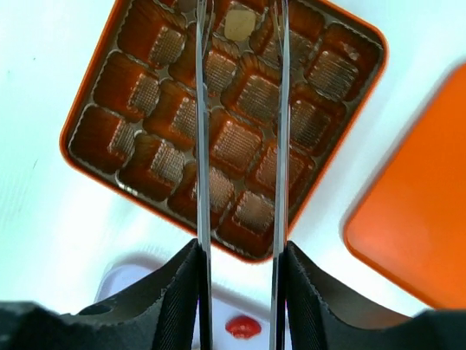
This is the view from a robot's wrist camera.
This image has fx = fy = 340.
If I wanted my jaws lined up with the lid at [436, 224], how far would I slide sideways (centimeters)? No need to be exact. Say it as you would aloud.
Sixteen centimetres to the right.
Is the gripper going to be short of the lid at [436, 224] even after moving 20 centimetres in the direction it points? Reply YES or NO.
NO.
